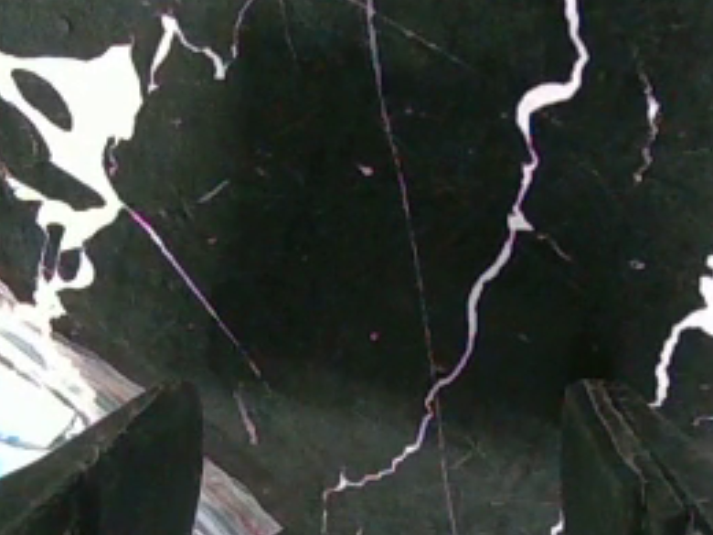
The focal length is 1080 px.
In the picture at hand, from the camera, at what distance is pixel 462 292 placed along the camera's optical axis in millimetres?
145

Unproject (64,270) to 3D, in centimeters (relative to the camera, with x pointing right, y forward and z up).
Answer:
(-4.2, 16.0, 0.0)

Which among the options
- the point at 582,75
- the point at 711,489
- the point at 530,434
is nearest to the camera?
the point at 711,489

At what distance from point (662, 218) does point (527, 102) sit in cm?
2.2

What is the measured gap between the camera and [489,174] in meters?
0.136

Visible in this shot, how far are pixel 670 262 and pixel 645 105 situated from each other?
0.070 ft

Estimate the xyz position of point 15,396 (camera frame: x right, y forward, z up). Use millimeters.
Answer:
(-52, 171, -20)

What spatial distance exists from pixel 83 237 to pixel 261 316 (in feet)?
0.090

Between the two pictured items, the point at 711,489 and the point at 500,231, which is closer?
the point at 711,489

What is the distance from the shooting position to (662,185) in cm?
13.1

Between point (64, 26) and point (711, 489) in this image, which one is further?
point (64, 26)

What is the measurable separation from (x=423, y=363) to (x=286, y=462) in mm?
30

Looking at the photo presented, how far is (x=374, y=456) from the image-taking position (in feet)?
0.536

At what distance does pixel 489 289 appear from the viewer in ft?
0.473

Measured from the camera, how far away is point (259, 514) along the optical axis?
0.552 ft

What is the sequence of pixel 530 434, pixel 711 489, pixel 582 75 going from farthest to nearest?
pixel 530 434
pixel 582 75
pixel 711 489

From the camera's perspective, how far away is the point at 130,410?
124 millimetres

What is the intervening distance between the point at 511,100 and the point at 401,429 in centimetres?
5.4

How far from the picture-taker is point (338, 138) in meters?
0.138

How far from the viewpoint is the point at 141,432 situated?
0.395 feet

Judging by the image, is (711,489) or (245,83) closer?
(711,489)

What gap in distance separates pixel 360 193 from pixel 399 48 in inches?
0.81

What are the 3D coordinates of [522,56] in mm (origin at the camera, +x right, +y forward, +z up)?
(20, 127, 25)
